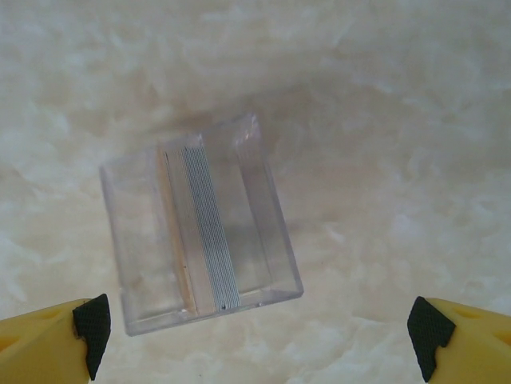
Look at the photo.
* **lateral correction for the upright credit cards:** Left.
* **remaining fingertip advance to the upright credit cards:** 0.072 m.
